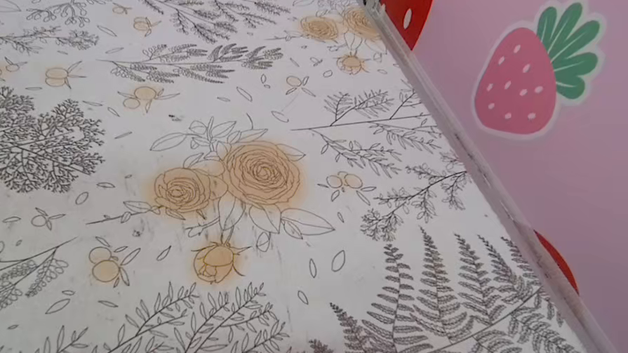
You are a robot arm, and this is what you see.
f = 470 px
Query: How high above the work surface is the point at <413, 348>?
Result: 0.000 meters
